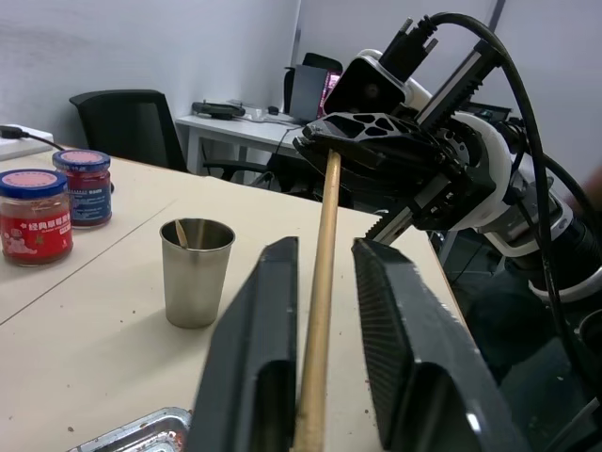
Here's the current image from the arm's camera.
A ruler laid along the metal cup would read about 10.1 cm.
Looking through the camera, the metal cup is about 31.2 cm away.
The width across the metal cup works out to 5.2 cm.
